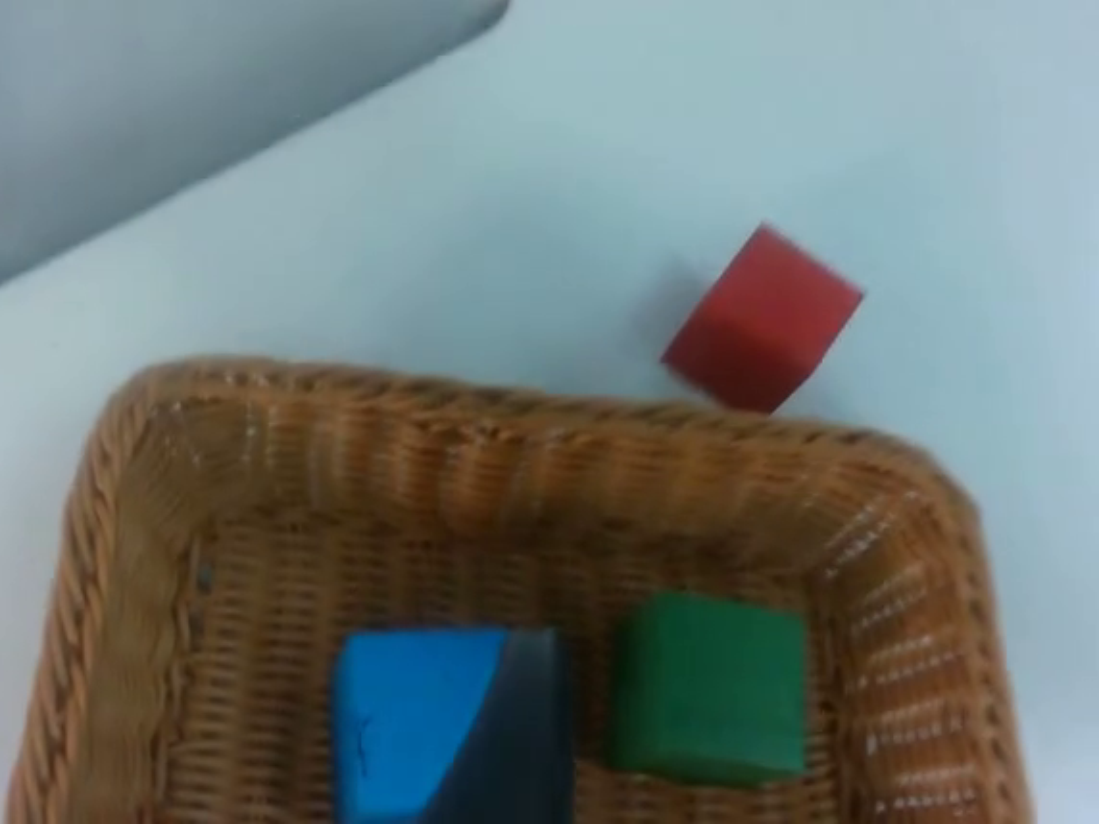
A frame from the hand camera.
If a scanner moves across this frame right to left, which of the blue cube seen at <452, 717> or the green cube seen at <708, 688> gets scanned earlier? -> the green cube
Drawing a vertical line through the blue cube seen at <452, 717>, how many of the red cube seen at <759, 333> and the blue cube seen at <452, 717> lie strictly to its left in the picture: none or one? -> none
Moving your eyes upward from the bottom of the picture, which do you hit first: the red cube seen at <759, 333> or the blue cube seen at <452, 717>? -> the blue cube
If the camera pans right, does the basket seen at <264, 508> leave the frame later or earlier than whatever is at the centre right now? -> earlier
